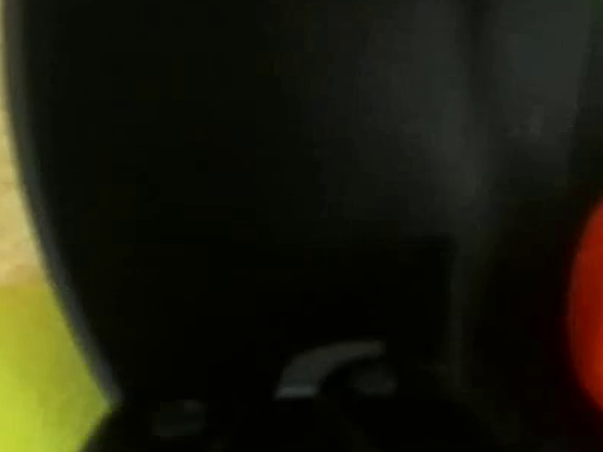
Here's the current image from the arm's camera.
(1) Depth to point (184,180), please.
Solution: 0.130 metres.
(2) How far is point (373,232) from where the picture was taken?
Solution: 0.158 metres.
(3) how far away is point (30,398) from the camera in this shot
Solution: 0.153 metres.
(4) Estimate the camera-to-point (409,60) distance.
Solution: 0.157 metres.
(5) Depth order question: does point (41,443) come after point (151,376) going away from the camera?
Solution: Yes.
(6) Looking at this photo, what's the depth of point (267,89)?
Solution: 0.140 metres.
